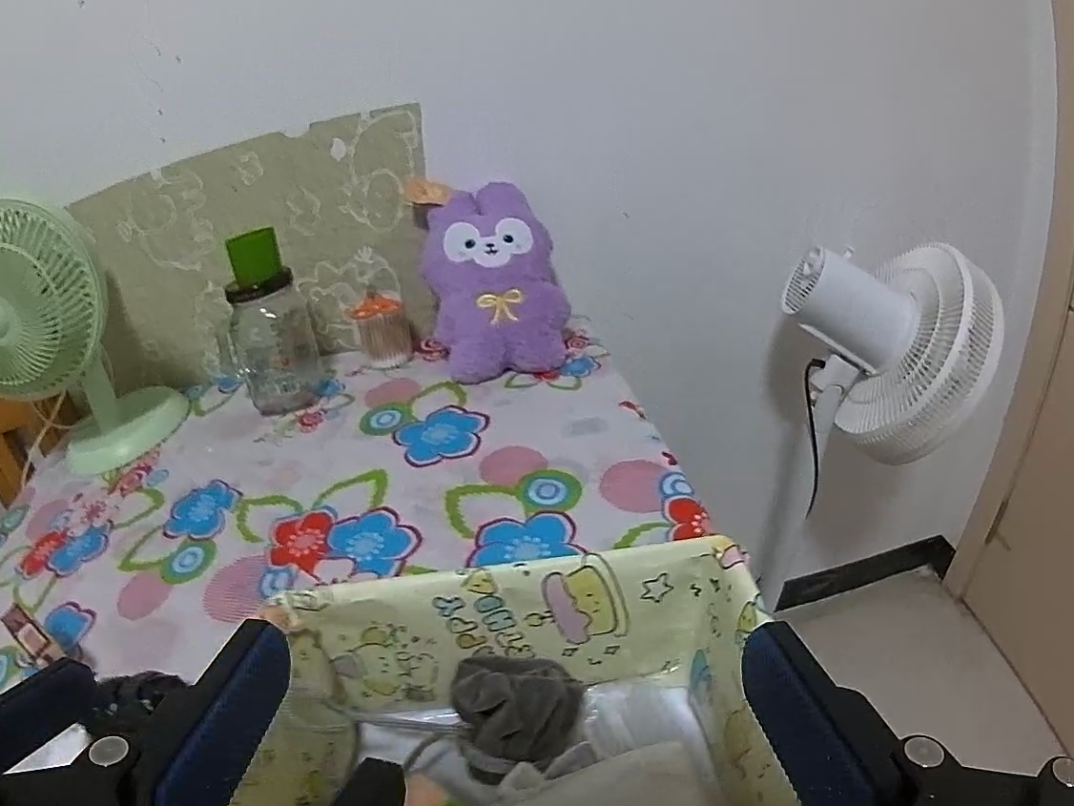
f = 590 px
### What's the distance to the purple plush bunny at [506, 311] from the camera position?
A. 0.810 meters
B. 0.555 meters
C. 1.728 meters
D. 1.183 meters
B

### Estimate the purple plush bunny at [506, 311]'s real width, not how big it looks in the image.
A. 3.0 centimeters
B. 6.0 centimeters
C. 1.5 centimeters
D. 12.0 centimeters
D

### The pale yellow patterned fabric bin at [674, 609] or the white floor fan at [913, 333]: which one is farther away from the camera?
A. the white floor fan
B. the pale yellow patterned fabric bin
A

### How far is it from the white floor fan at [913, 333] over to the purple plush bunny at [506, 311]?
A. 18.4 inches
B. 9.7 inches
A

